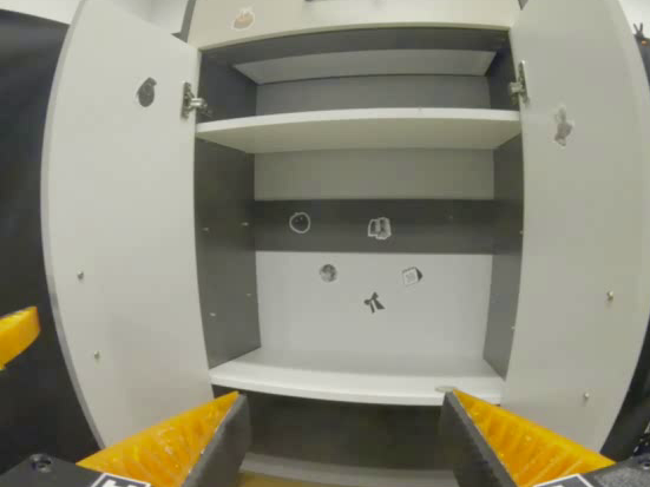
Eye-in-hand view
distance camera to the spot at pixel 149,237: 0.428m
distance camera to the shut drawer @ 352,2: 0.420m
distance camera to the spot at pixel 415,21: 0.402m
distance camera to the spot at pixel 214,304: 0.599m
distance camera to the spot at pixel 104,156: 0.342m
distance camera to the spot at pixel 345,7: 0.423m
